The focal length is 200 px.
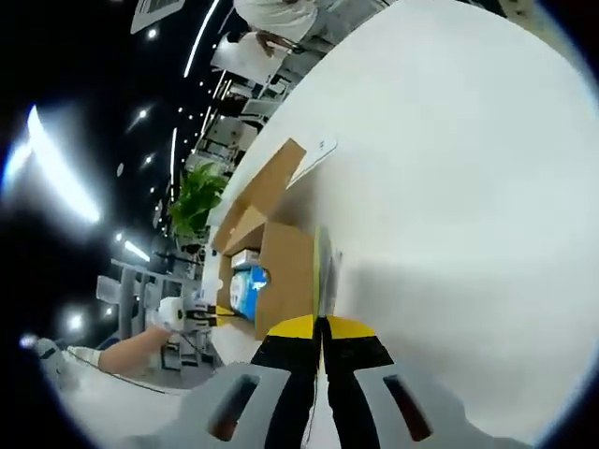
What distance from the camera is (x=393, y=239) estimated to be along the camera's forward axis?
198mm

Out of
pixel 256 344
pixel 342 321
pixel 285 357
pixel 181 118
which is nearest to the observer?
pixel 285 357

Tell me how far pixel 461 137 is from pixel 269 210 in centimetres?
24.4

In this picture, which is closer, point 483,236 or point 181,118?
point 483,236

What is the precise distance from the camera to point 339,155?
1.046 ft

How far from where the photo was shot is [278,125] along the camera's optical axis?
724 millimetres

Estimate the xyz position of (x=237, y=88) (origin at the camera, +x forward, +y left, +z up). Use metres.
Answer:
(4.259, 2.217, 4.009)

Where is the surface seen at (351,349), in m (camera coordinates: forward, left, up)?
(0.077, -0.017, -0.055)

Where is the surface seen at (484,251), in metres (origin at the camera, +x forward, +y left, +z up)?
(0.117, -0.139, -0.019)

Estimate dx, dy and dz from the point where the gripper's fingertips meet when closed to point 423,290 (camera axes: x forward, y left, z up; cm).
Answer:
(2.8, -8.9, -0.2)

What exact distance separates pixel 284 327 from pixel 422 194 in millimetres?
178

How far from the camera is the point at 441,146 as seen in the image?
16.8 cm

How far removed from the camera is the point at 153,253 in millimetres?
2128

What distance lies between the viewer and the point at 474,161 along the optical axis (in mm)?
135

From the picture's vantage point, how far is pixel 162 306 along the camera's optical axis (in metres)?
0.303

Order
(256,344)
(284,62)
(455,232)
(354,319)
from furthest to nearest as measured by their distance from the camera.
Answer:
1. (284,62)
2. (256,344)
3. (354,319)
4. (455,232)

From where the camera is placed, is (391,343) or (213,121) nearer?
(391,343)

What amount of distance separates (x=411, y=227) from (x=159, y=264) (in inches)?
119.55

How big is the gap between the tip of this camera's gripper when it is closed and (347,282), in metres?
0.110

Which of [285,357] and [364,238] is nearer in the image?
[285,357]

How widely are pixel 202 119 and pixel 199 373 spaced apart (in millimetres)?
6628

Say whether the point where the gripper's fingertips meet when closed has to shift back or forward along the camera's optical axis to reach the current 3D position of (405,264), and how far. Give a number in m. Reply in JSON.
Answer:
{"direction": "forward", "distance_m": 0.051}

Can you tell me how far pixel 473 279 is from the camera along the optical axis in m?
0.120

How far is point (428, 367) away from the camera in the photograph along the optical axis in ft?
0.406

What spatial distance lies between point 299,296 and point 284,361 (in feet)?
0.573

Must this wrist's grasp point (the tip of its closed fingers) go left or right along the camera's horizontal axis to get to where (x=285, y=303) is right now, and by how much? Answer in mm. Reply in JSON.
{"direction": "left", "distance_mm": 46}

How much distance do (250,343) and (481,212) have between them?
53.3cm
